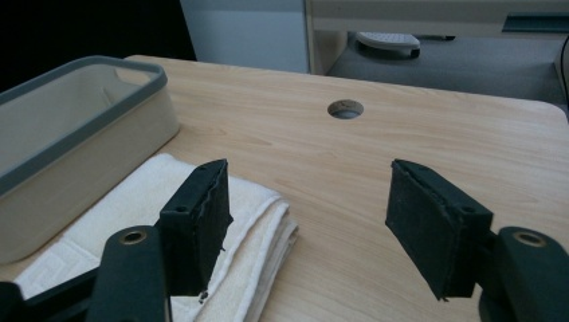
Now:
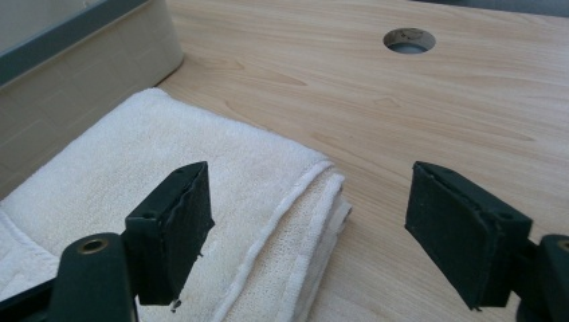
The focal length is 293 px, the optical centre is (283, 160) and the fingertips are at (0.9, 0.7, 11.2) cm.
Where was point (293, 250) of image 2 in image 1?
[256, 249]
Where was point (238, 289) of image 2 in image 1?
[223, 274]
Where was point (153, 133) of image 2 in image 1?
[166, 183]
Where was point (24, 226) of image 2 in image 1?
[85, 246]
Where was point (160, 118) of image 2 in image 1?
[170, 173]
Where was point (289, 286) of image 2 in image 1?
[254, 270]
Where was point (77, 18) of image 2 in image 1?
[108, 110]
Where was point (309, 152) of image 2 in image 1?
[266, 190]
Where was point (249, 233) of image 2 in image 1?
[230, 240]
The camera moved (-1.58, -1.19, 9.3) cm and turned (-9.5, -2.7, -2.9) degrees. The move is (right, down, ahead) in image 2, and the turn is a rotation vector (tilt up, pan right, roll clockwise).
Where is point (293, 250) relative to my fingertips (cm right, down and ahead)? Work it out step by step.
Same point in image 1: (256, 249)
Lens distortion: small
Without the rotation = (256, 249) rotated by (9.5, 2.7, 2.9) degrees = (268, 197)
Disparity in y = 197 - 250 = -53 px
Pixels from centre = 197 - 160 = 37 px
Depth = (focal length · move down - pixels from centre · move ahead) / disparity = (293 · (-1.19) - 37 · 9.3) / (-53) = (-348.67 - 344.1) / (-53) = -692.77 / (-53) = 13.1 cm
Right of the camera = (x - centre x) · depth / focal length = (293 - 283) · 13.1 / 293 = 0.4 cm
Down from the camera = (y - centre y) · depth / focal length = (250 - 160) · 13.1 / 293 = 4.0 cm
Offset = (right, down, depth) - fingertips = (0.4, 4.0, 13.1) - (0.9, 0.7, 11.2) = (-0.5, 3.3, 1.9) cm
Is that point where the fingertips would close? no
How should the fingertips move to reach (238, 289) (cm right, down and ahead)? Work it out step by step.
Same point in image 1: (223, 274)
Lens distortion: small
Without the rotation = (223, 274) rotated by (9.5, 2.7, 2.9) degrees = (236, 218)
Disparity in y = 218 - 289 = -71 px
Pixels from centre = 218 - 160 = 58 px
Depth = (focal length · move down - pixels from centre · move ahead) / disparity = (293 · (-1.19) - 58 · 9.3) / (-71) = (-348.67 - 539.4) / (-71) = -888.07 / (-71) = 12.5 cm
Right of the camera = (x - centre x) · depth / focal length = (238 - 283) · 12.5 / 293 = -1.9 cm
Down from the camera = (y - centre y) · depth / focal length = (289 - 160) · 12.5 / 293 = 5.5 cm
Offset = (right, down, depth) - fingertips = (-1.9, 5.5, 12.5) - (0.9, 0.7, 11.2) = (-2.8, 4.8, 1.3) cm
Is that point where the fingertips would close? no
